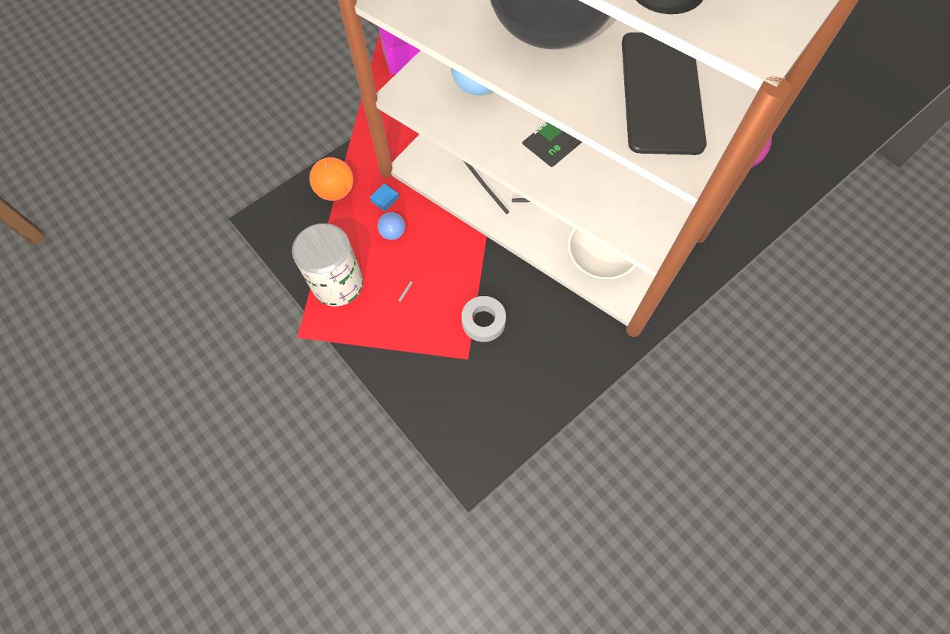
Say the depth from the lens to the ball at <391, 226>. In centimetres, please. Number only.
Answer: 90.1
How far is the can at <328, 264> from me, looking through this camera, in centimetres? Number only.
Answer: 79.4
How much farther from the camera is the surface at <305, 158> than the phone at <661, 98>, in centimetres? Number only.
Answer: 144.5
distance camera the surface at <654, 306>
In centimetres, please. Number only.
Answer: 77.7
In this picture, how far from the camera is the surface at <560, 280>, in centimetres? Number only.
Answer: 89.6
